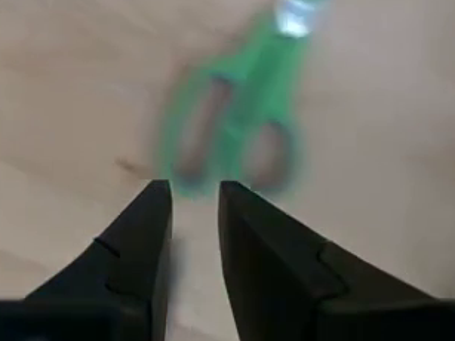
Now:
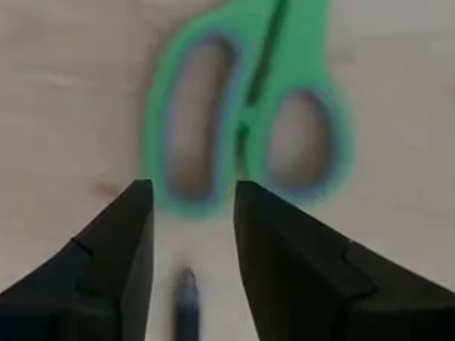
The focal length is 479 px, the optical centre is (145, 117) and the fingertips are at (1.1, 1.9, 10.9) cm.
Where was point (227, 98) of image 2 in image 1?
[221, 118]
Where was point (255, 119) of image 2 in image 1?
[241, 137]
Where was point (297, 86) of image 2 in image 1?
[272, 119]
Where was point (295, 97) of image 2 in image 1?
[269, 125]
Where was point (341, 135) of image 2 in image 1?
[299, 158]
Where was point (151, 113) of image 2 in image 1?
[169, 122]
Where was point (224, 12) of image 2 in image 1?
[227, 62]
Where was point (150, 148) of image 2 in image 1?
[165, 147]
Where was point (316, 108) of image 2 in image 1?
[283, 137]
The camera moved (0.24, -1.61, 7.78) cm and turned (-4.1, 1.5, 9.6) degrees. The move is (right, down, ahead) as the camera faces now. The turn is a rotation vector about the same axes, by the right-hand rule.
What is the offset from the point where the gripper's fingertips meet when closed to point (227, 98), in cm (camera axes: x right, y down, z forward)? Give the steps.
Match in image 1: (221, 118)
Lens distortion: small
With the camera's turn undone = (221, 118) rotated by (4.1, -1.5, -9.6) degrees = (205, 72)
Shift in y = 72 - 98 = -26 px
Pixels from centre = 72 - 117 = -45 px
Depth = (focal length · move down - pixels from centre · move ahead) / shift = (479 · (-1.61) - (-45) · 7.78) / (-26) = (-771.19 - (-350.1)) / (-26) = -421.09 / (-26) = 16.2 cm
Right of the camera = (x - centre x) · depth / focal length = (227 - 145) · 16.2 / 479 = 2.8 cm
Down from the camera = (y - centre y) · depth / focal length = (98 - 117) · 16.2 / 479 = -0.6 cm
Offset = (right, down, depth) - fingertips = (2.8, -0.6, 16.2) - (1.1, 1.9, 10.9) = (1.7, -2.5, 5.3) cm
Between the fingers? no
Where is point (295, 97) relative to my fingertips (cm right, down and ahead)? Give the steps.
Match in image 1: (269, 125)
Lens distortion: small
With the camera's turn undone = (269, 125) rotated by (4.1, -1.5, -9.6) degrees = (253, 71)
Shift in x = 253 - 295 = -42 px
Pixels from centre = 253 - 145 = 108 px
Depth = (focal length · move right - pixels from centre · move ahead) / shift = (479 · 0.24 - 108 · 7.78) / (-42) = (114.96 - 840.24) / (-42) = -725.28 / (-42) = 17.3 cm
Right of the camera = (x - centre x) · depth / focal length = (295 - 145) · 17.3 / 479 = 5.4 cm
Down from the camera = (y - centre y) · depth / focal length = (97 - 117) · 17.3 / 479 = -0.7 cm
Offset = (right, down, depth) - fingertips = (5.4, -0.7, 17.3) - (1.1, 1.9, 10.9) = (4.3, -2.6, 6.4) cm
Between the fingers? no
